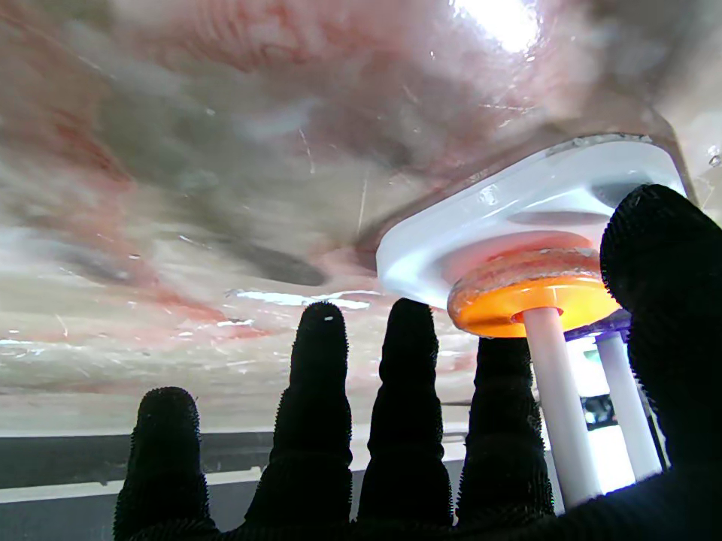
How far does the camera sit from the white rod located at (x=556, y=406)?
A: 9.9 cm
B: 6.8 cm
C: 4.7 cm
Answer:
A
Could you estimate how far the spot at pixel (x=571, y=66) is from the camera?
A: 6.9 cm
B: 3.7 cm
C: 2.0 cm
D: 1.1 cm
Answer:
A
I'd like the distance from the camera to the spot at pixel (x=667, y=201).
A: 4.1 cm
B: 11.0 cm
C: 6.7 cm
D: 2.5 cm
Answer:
C
